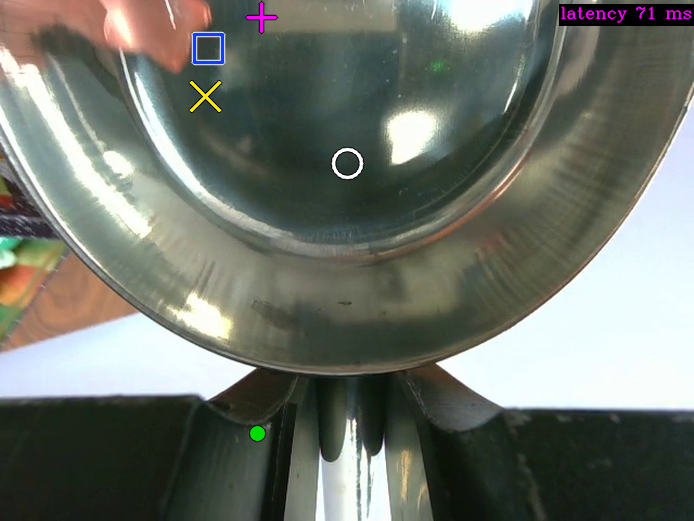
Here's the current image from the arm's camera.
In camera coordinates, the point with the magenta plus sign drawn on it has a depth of 0.097m.
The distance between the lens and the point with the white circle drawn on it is 0.107m.
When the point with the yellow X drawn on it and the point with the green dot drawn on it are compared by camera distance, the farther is the point with the yellow X drawn on it.
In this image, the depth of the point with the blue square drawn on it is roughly 0.097m.
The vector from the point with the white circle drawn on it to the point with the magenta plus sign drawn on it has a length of 0.038m.
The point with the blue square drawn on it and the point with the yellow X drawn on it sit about 0.010m from each other.
